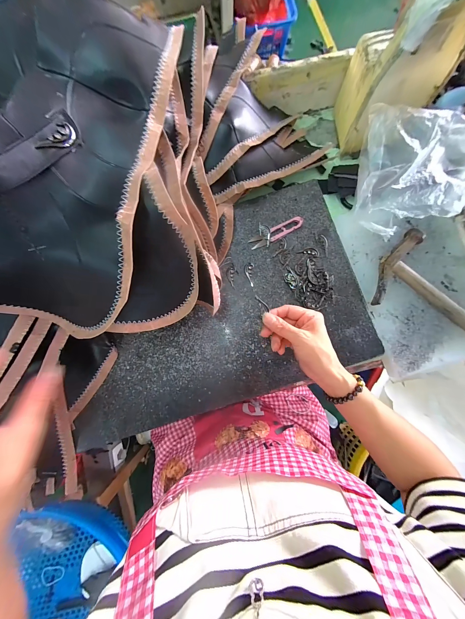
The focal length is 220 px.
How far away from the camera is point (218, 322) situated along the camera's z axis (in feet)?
1.250

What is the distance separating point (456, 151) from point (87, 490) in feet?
4.362

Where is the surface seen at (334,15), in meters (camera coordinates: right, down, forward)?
(0.585, -1.692, 1.261)

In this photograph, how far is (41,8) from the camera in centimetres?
21.3

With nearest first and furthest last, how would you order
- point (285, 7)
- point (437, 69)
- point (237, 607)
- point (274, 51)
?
point (237, 607) < point (437, 69) < point (285, 7) < point (274, 51)

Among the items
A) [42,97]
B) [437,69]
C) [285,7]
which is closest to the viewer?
[42,97]

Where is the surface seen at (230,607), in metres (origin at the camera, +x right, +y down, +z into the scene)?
(-0.001, 0.192, 0.141)

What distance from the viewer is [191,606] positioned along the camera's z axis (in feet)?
0.479

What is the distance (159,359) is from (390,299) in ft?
1.336

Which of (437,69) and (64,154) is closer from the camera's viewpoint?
(64,154)

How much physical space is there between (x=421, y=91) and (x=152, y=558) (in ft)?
2.201

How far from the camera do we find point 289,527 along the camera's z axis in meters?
0.180

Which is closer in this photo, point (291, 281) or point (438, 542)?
point (438, 542)

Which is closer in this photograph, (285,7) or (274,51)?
(285,7)

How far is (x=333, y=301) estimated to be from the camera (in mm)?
377

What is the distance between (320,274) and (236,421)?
31.6 cm

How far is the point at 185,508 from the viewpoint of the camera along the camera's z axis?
0.670ft

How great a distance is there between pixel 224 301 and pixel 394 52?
40.7 cm

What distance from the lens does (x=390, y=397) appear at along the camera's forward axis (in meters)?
0.650

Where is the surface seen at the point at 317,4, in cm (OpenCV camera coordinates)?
(50.7, -182.1, 130.8)

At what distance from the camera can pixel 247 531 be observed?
0.185 metres

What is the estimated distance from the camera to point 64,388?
34.9 centimetres

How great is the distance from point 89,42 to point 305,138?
0.379 m
